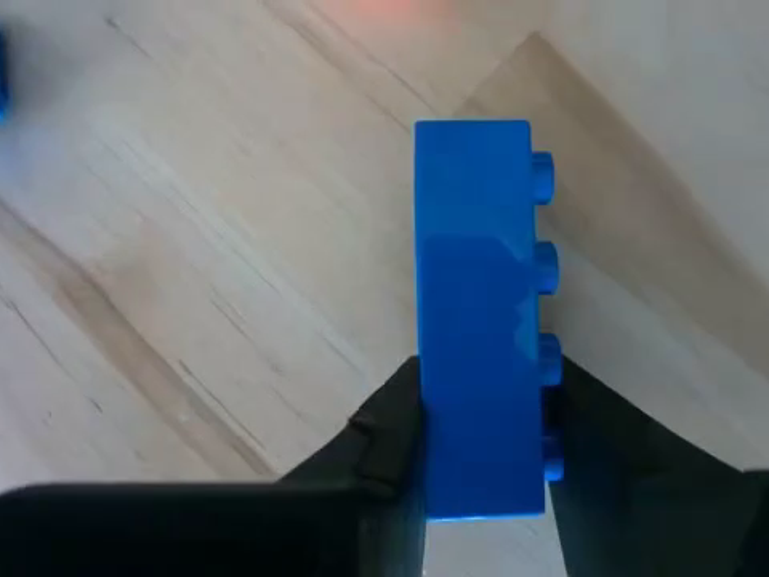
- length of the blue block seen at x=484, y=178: 6.6cm
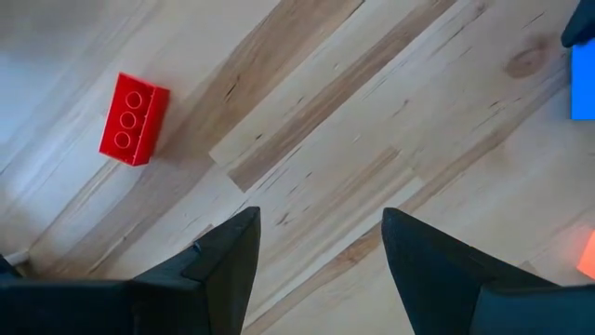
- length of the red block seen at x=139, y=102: 6.4cm
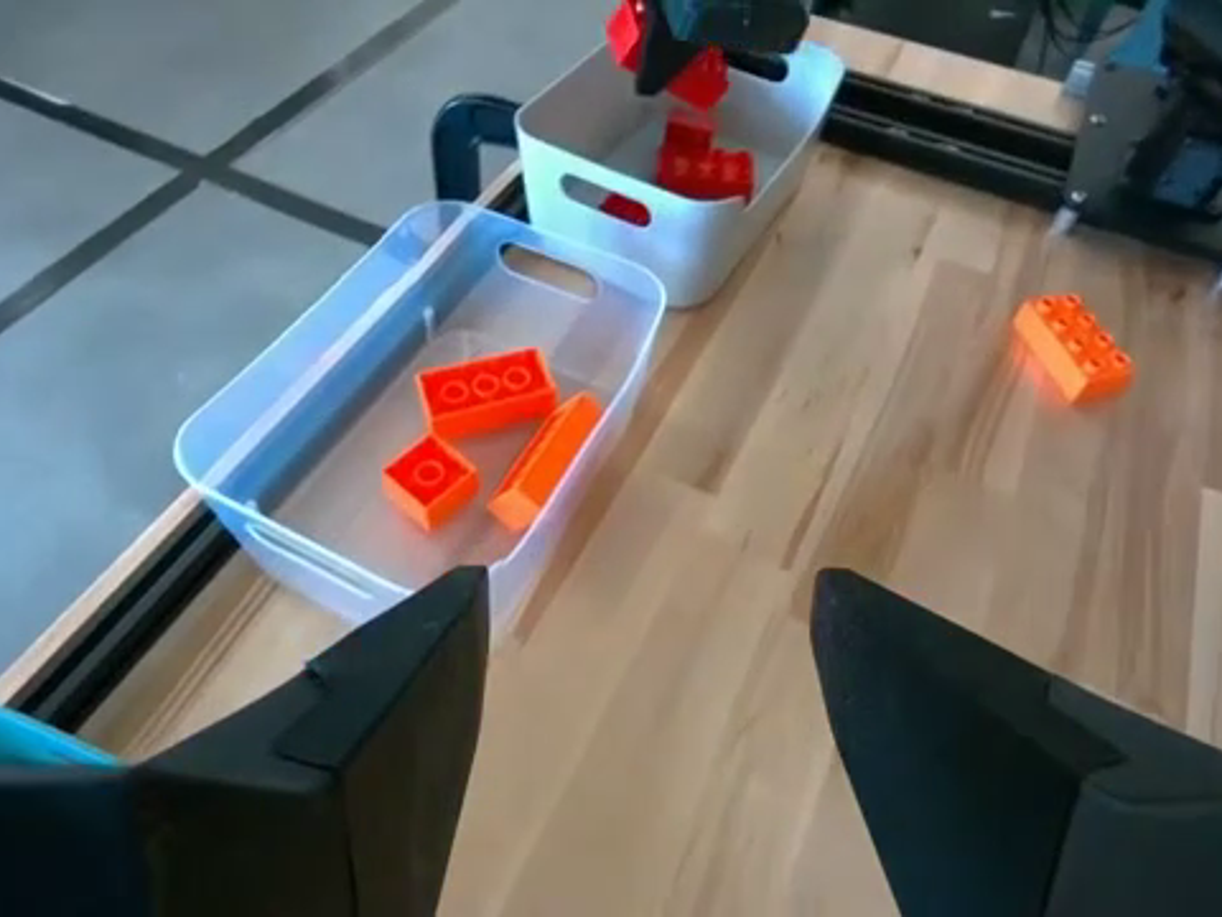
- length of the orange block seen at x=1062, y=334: 6.9cm
